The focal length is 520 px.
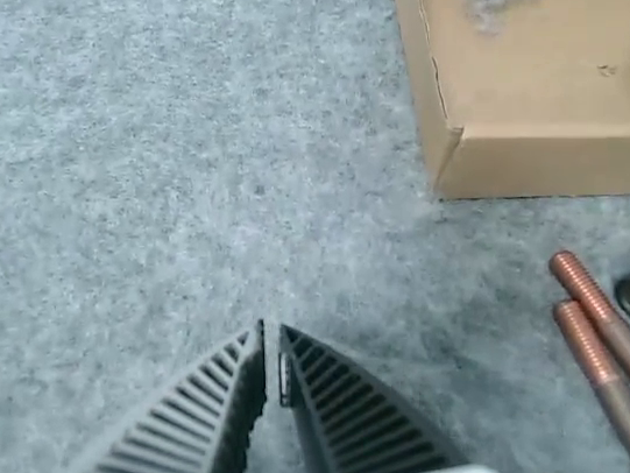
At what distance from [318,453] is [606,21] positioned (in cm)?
23.6

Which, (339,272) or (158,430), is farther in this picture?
(339,272)

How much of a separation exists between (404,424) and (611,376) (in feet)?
0.339

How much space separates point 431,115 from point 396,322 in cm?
7.4

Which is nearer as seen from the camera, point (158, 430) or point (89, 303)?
point (158, 430)

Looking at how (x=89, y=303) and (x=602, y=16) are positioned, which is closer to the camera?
(x=89, y=303)

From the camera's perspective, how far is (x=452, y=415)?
15.9 cm

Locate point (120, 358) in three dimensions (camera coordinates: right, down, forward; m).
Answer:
(-0.062, 0.039, 0.169)

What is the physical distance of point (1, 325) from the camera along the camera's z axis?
0.573 feet

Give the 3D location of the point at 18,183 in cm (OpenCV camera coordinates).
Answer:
(-11.1, -2.0, 20.0)

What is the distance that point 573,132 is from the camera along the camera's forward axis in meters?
0.161

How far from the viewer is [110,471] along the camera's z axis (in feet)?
0.261

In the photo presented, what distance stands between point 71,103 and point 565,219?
19.7 cm

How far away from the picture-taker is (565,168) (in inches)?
6.95

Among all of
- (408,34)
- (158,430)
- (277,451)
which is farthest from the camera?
(408,34)

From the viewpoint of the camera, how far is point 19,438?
0.520 feet

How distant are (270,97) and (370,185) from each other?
0.058 m

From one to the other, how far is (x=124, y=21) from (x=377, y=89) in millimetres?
118

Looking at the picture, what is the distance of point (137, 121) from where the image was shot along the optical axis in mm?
213

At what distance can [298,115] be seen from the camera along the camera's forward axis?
21.2 centimetres

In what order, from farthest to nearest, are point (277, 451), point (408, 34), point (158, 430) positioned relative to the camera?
point (408, 34) > point (277, 451) > point (158, 430)

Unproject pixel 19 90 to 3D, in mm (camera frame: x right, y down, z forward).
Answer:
(-121, -60, 221)

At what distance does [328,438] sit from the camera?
0.089 meters
